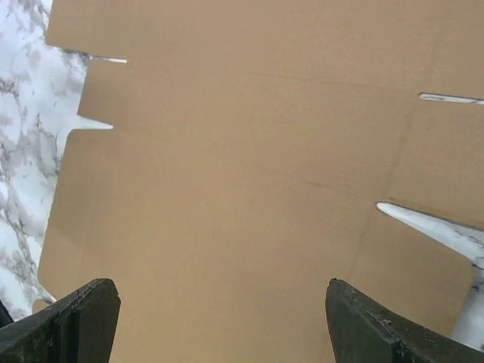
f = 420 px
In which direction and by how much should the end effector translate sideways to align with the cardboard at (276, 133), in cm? Right 3.2cm
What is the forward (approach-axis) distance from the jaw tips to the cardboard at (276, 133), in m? 0.139m
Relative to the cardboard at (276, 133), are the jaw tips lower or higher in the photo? Lower
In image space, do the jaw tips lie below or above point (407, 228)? Below
